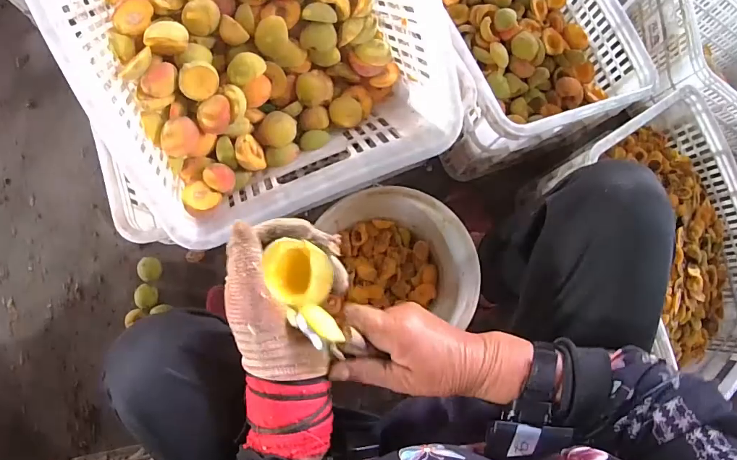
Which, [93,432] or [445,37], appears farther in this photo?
[93,432]

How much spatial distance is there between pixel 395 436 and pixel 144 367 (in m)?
0.25

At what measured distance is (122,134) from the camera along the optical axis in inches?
15.53

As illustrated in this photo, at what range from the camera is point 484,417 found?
1.453 feet

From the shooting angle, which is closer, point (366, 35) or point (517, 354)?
point (517, 354)

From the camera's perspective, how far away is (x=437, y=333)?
334 mm

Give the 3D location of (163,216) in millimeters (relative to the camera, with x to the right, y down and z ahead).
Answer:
(-218, -14, 439)

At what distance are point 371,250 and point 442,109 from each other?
33.9 cm

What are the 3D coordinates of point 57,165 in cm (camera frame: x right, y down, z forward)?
(-65.4, -14.2, 77.1)

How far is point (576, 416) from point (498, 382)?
0.07 meters

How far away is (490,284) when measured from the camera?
2.171ft

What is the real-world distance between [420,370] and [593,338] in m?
0.19

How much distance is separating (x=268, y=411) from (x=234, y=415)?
0.04 metres

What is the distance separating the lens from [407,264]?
0.79 metres

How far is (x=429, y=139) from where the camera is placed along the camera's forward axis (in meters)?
0.51

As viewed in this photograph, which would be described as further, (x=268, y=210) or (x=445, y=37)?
(x=268, y=210)

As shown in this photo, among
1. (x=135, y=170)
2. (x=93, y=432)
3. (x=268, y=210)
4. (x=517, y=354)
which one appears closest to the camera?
(x=517, y=354)

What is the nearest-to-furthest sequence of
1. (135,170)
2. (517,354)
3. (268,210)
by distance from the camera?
(517,354) < (135,170) < (268,210)

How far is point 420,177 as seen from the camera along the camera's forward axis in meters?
0.82

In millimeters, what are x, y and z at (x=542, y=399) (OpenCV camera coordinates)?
(142, 130, 313)

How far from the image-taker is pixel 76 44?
33.4 centimetres

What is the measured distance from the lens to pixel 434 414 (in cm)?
39.6

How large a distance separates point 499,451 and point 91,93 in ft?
1.57
